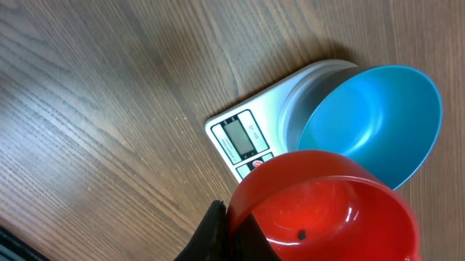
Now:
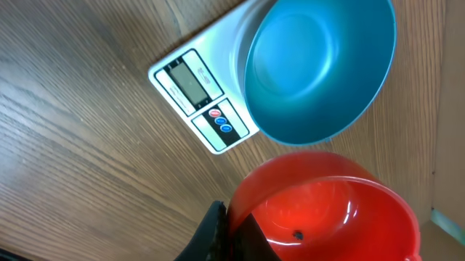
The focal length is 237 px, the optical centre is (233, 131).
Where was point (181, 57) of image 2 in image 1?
[236, 115]
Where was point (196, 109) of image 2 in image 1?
[242, 159]
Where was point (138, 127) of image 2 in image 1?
[187, 169]
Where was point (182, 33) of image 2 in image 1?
[239, 94]
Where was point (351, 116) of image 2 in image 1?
[390, 184]
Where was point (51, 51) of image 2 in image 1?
[130, 102]
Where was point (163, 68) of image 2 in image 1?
[220, 123]
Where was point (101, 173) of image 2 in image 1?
[148, 205]
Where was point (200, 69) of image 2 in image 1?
[251, 127]
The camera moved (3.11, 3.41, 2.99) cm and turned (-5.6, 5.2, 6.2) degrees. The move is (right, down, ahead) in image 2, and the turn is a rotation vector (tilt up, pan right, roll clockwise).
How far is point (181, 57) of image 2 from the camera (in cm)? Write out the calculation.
Same point in image 1: (236, 115)
Lens distortion: small
Corrected for the turn = (236, 115) rotated by (5.6, -5.2, -6.2) degrees = (211, 92)
Shift in y = 92 - 57 = 35 px
Pixels from centre = 92 - 131 = -39 px
Depth = (focal length * move down - pixels from centre * move ahead) / shift = (237 * 3.41 - (-39) * 2.99) / 35 = (808.17 - (-116.61)) / 35 = 924.78 / 35 = 26.4 cm
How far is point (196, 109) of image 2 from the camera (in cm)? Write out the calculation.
Same point in image 1: (242, 159)
Lens distortion: small
Corrected for the turn = (242, 159) rotated by (5.6, -5.2, -6.2) degrees = (222, 136)
Shift in y = 136 - 109 = 27 px
Pixels from centre = 136 - 131 = 5 px
Depth = (focal length * move down - pixels from centre * move ahead) / shift = (237 * 3.41 - 5 * 2.99) / 27 = (808.17 - 14.95) / 27 = 793.22 / 27 = 29.4 cm
